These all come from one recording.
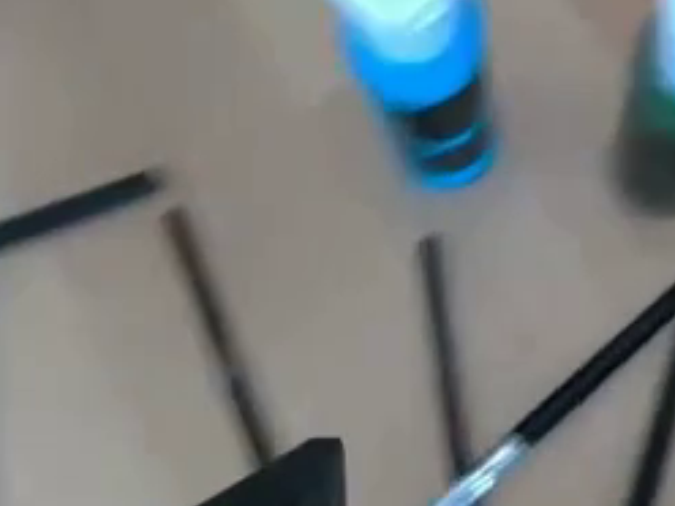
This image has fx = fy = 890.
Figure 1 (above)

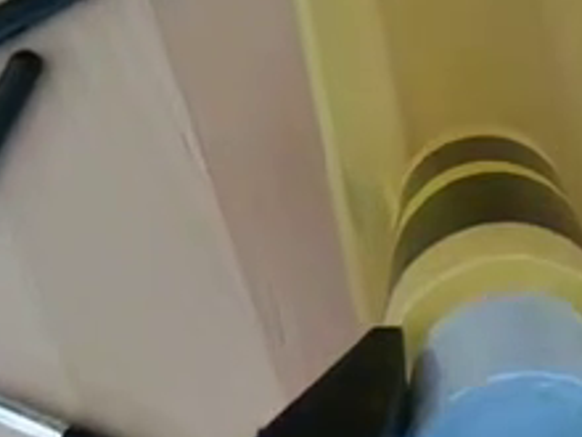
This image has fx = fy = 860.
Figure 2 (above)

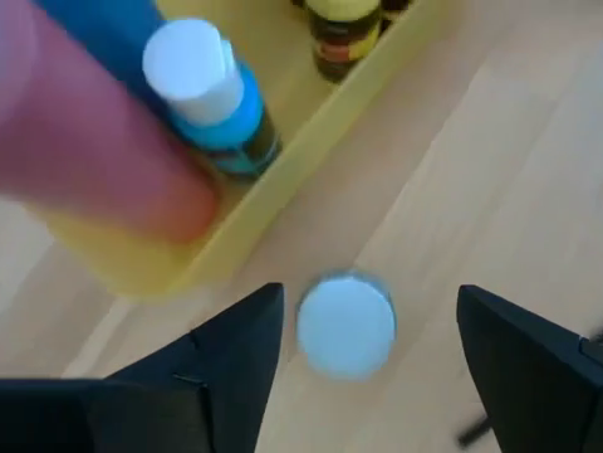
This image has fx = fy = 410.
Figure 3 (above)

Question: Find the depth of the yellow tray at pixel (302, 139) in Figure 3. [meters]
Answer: 0.156 metres.

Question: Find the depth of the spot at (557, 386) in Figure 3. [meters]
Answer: 0.062 metres.

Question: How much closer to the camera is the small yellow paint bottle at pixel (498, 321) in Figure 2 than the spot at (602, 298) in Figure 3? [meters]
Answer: 0.096 metres.

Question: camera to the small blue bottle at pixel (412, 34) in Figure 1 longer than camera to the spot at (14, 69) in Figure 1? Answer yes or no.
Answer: No.

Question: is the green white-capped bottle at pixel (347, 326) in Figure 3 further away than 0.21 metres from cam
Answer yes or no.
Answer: No.

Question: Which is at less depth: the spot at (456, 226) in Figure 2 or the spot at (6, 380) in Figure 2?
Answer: The spot at (456, 226) in Figure 2.

